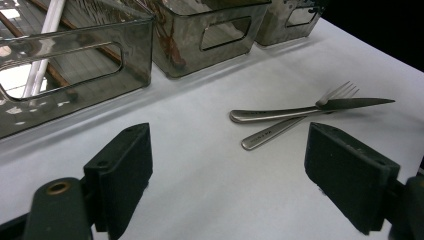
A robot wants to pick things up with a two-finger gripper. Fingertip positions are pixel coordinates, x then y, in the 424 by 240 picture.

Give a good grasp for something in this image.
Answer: [[309, 104], [324, 124]]

